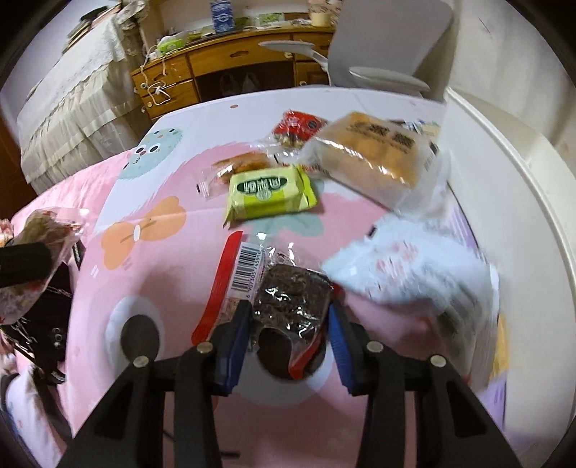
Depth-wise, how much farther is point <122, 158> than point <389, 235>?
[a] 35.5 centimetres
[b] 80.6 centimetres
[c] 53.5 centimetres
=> [a]
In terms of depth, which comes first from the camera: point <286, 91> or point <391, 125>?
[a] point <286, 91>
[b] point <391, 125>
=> [b]
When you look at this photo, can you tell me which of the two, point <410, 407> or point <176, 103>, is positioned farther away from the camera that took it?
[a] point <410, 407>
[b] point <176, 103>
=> [b]
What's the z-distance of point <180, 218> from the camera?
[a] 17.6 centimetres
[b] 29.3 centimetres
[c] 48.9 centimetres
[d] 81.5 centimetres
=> [a]
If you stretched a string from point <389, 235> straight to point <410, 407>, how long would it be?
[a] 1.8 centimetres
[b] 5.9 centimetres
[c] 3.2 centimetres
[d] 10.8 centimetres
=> [d]
